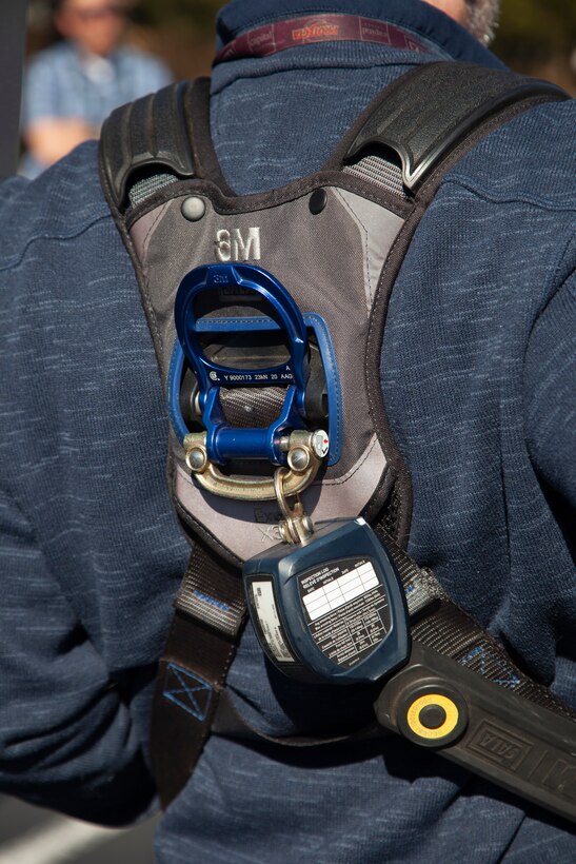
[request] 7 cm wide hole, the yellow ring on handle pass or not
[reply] yes
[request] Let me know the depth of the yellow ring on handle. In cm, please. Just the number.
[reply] 109.1
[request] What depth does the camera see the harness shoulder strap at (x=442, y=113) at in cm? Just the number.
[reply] 104.5
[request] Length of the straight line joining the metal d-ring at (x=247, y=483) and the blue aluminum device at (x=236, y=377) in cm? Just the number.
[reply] 7.5
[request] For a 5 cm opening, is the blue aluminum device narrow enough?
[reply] no
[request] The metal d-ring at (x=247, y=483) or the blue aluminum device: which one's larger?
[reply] blue aluminum device
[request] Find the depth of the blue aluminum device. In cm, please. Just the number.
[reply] 107.5
